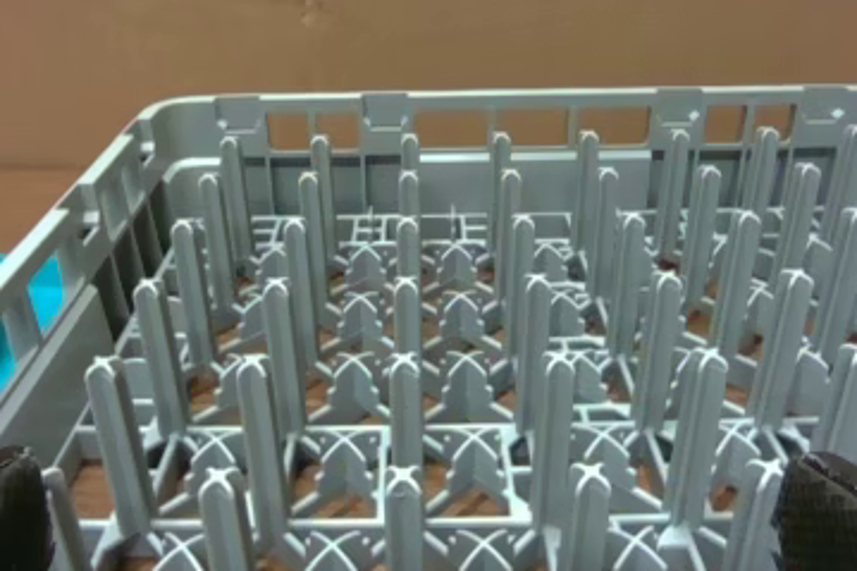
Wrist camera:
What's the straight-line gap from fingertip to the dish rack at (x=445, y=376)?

277 mm

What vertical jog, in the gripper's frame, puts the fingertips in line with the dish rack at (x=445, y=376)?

down: 155 mm

